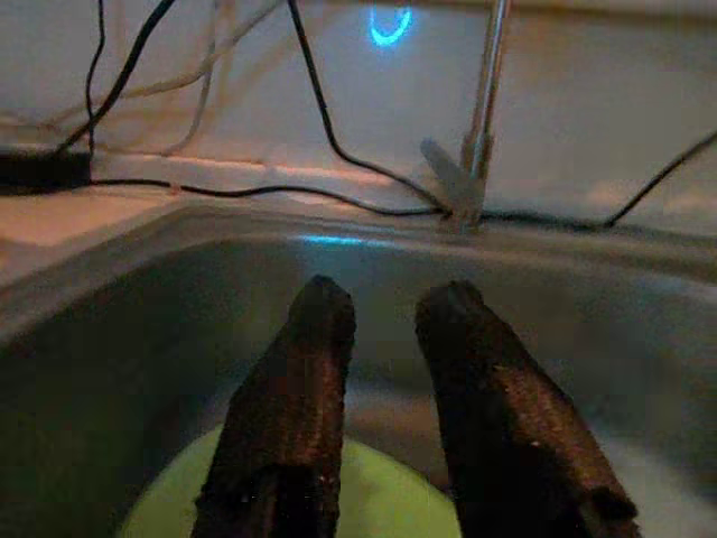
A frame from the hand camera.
Euclidean distance the point at column 400, row 258 to the tap located at column 481, row 123: 136 millimetres
further back: the tap located at column 481, row 123 or the point at column 44, row 243: the tap located at column 481, row 123
the point at column 467, row 108 z-depth: 422 millimetres
